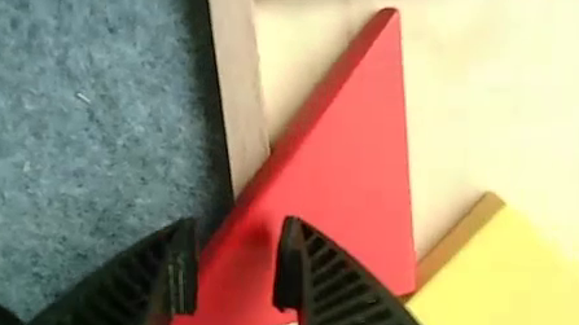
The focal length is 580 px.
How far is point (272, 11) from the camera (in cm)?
13.2
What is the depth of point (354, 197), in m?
0.13
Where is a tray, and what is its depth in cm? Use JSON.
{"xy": [233, 88], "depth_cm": 13.0}
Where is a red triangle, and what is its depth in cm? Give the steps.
Position in the image: (350, 167)
Edges: (261, 168), (415, 273)
Size in pixels = sqrt((415 - 261)**2 + (273 - 168)**2) = 186 px
Actual size ~ 4.5 cm
Depth = focal length * actual size / size in pixels = 580 * 4.5 / 186 = 14.0 cm
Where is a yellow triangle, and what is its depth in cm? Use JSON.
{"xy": [505, 302], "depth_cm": 14.2}
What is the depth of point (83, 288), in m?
0.10
